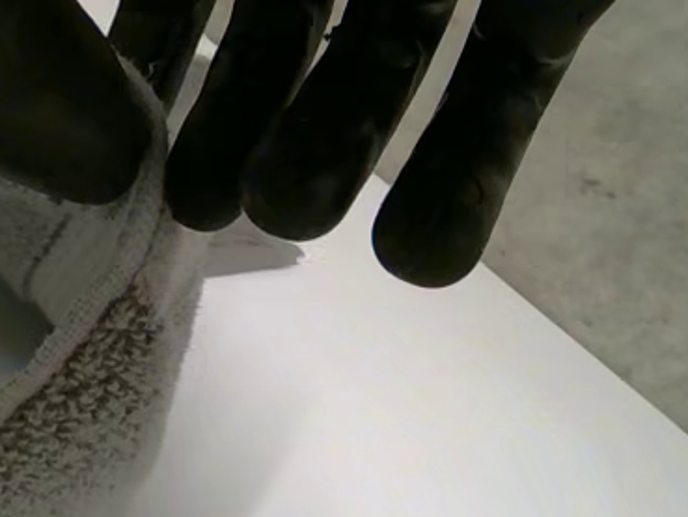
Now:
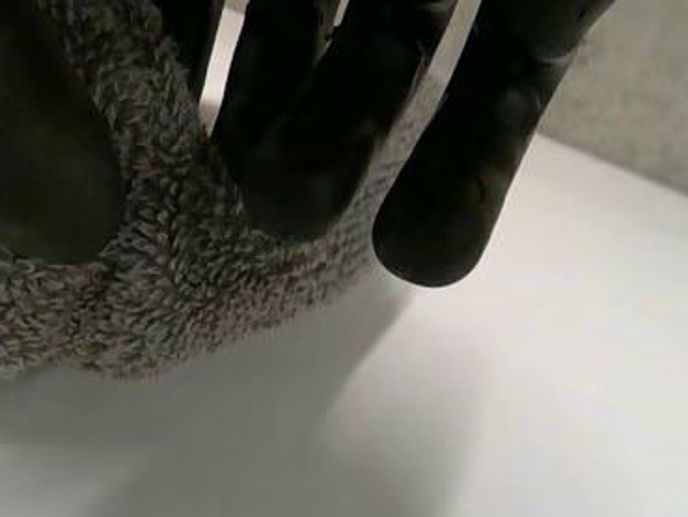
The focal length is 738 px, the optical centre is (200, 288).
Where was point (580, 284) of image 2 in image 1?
[274, 278]
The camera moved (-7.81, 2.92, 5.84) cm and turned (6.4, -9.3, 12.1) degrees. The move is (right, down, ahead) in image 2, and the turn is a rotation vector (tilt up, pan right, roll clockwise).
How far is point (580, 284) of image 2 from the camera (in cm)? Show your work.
Same point in image 1: (274, 278)
Lens distortion: small
With the camera's turn undone = (274, 278) rotated by (-6.4, 9.3, -12.1) degrees = (403, 332)
Shift in x = 403 - 580 = -177 px
Pixels from centre = 403 - 200 = 203 px
Depth = (focal length × move right - pixels from centre × move ahead) / shift = (738 × (-7.81) - 203 × 5.84) / (-177) = (-5763.78 - 1185.52) / (-177) = -6949.3 / (-177) = 39.3 cm
